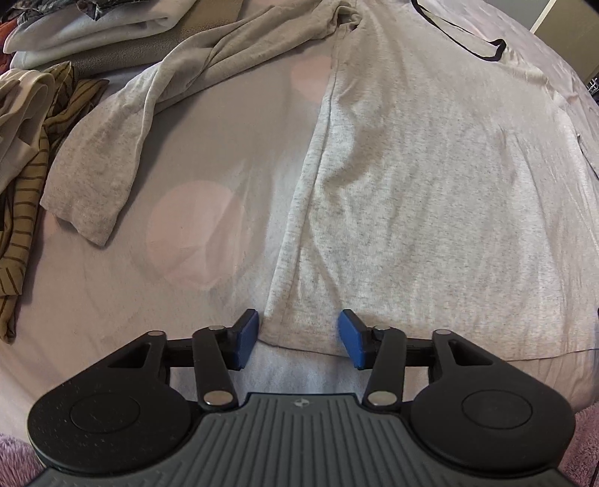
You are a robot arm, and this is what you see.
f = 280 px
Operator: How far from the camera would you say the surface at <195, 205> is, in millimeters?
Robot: The surface at <195, 205> has a depth from the camera of 166 millimeters.
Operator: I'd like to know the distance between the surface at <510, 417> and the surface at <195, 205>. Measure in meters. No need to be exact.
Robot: A straight line from the surface at <510, 417> to the surface at <195, 205> would be 0.18 meters long.
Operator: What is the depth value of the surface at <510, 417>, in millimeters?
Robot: In camera coordinates, the surface at <510, 417> has a depth of 43 millimeters.
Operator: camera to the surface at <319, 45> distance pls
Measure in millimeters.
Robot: From the lens, the surface at <319, 45> is about 222 millimeters away.
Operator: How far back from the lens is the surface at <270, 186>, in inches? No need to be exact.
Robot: Along the camera's viewing axis, the surface at <270, 186> is 7 inches out.
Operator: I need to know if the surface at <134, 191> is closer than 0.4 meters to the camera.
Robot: Yes
